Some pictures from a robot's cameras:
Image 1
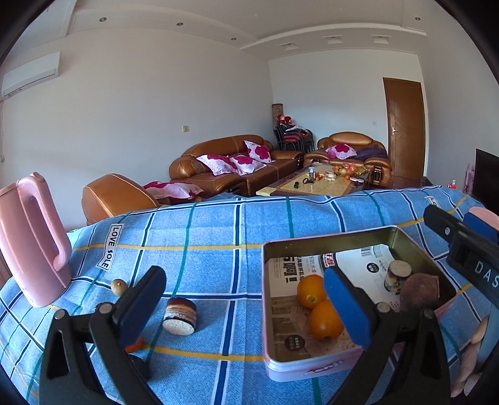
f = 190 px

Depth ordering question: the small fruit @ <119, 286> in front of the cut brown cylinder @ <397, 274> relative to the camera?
No
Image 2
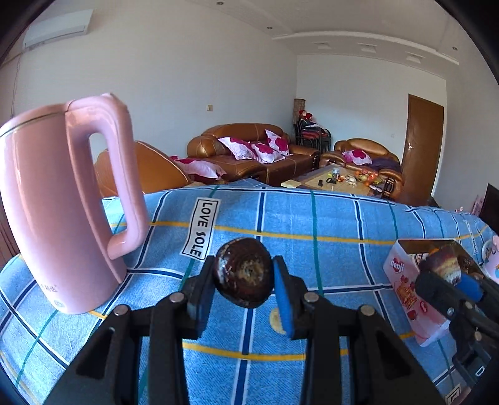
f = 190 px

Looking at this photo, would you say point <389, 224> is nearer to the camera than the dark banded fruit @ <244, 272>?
No
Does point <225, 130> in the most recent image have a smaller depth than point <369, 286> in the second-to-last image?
No
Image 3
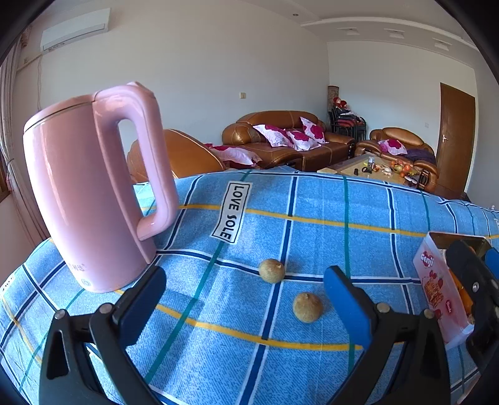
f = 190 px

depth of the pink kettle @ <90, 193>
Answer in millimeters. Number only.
139
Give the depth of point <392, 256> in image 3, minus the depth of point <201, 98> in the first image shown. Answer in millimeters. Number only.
-2330
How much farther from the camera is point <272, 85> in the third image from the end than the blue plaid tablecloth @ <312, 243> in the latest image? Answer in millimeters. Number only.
3583
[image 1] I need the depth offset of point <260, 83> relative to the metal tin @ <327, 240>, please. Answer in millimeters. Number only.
3296
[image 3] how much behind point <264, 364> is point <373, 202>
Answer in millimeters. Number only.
116
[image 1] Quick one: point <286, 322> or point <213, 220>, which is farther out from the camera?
point <213, 220>
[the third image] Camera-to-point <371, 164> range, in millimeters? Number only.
1366
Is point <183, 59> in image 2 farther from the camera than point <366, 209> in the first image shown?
Yes
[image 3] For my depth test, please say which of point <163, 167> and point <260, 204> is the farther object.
point <260, 204>
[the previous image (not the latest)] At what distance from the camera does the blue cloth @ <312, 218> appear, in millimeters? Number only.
263
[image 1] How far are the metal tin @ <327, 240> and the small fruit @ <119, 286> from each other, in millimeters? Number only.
286
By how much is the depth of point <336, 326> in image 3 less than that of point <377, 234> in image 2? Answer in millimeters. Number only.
110
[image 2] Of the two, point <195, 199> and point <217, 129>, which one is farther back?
point <217, 129>
